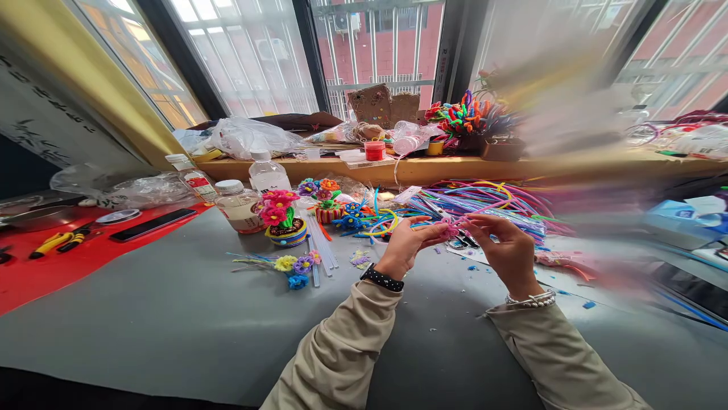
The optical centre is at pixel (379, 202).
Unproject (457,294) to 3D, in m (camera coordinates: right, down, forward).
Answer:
(0.119, 0.188, 0.276)

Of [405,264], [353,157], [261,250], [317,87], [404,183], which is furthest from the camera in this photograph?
[317,87]

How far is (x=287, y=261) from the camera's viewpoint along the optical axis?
28.9cm

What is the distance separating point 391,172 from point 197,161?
0.70 meters

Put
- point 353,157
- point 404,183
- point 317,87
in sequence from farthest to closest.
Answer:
point 317,87 → point 404,183 → point 353,157

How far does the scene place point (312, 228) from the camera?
428mm

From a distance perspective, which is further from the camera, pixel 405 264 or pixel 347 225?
pixel 347 225

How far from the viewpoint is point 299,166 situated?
23.68 inches

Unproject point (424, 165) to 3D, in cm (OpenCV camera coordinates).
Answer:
(13.5, -14.6, 54.1)

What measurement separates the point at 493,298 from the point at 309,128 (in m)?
1.07

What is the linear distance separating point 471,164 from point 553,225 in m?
0.28

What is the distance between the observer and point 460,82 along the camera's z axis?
86.2cm

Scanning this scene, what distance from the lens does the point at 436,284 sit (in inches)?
11.56

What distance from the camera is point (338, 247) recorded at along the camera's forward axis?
1.210 ft

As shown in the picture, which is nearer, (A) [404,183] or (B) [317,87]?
(A) [404,183]

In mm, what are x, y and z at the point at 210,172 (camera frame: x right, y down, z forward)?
(-642, -149, 684)

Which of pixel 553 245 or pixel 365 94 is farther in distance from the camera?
pixel 365 94

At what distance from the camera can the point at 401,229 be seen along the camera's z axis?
27.7 centimetres

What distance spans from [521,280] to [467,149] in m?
0.54

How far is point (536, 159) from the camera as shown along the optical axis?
0.53 metres

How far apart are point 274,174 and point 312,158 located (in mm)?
274

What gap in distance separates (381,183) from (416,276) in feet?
1.41

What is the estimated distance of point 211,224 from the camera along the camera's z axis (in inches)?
17.20
